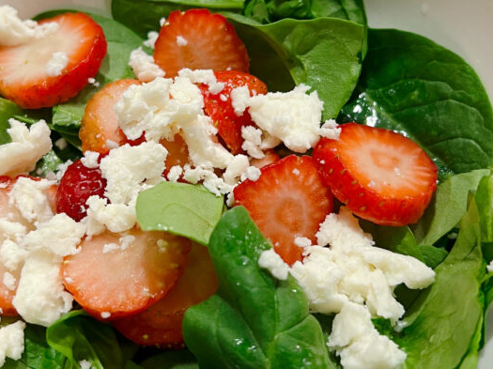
- lens-to-spinach leaf at pixel (447, 303) distance: 26.6 centimetres.
- closer to camera (the white cheese crumble at pixel (8, 26) vs the crumbled feta at pixel (355, 269)): The crumbled feta.
- closer to viewer point (135, 270) vs point (109, 59): Point (135, 270).
- the baby spinach leaf at pixel (425, 100) to the crumbled feta at pixel (355, 269) straight line: 6.1 centimetres.
